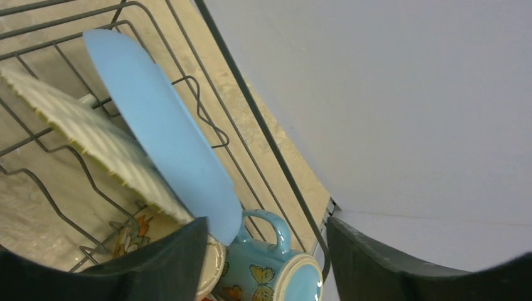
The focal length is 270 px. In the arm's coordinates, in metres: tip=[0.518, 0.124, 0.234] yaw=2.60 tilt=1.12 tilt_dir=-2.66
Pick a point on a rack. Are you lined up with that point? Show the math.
Rack: pixel (93, 248)
Where the gripper would land, going straight down: (122, 208)
Offset right in the picture ≈ -0.024 m
Offset up in the picture ≈ -0.038 m
Picture right, in the arm's axes = (cos(yaw), sin(yaw)) = (cos(2.60), sin(2.60)) = (-0.857, 0.516)
Picture up, in the arm's axes = (-sin(yaw), cos(yaw)) = (-0.516, -0.857)
Move = offset right × picture right + offset up × picture up = -0.024 × (-0.857, 0.516) + (-0.038) × (-0.516, -0.857) = (0.040, 0.020) m
Goal = tip + move = (0.518, 0.124) + (0.040, 0.020) = (0.558, 0.144) m
Length of the move = √(0.040² + 0.020²) = 0.045 m
Lined up (within 0.02 m)? 0.045 ≥ 0.02, so no
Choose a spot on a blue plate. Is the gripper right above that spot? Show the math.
Blue plate: pixel (155, 114)
Where the gripper would land, going straight down: (122, 208)
Offset right in the picture ≈ -0.044 m (measured in the arm's xy plane; from this camera angle, the point appears right of the landing spot)
Offset up in the picture ≈ 0.059 m
Picture right, in the arm's axes = (cos(yaw), sin(yaw)) = (cos(2.60), sin(2.60)) = (-0.857, 0.516)
Picture up, in the arm's axes = (-sin(yaw), cos(yaw)) = (-0.516, -0.857)
Move = offset right × picture right + offset up × picture up = -0.044 × (-0.857, 0.516) + 0.059 × (-0.516, -0.857) = (0.007, -0.073) m
Goal = tip + move = (0.518, 0.124) + (0.007, -0.073) = (0.525, 0.051) m
Length of the move = √(0.007² + (-0.073)²) = 0.073 m
Lined up (within 0.02 m)? 0.073 ≥ 0.02, so no
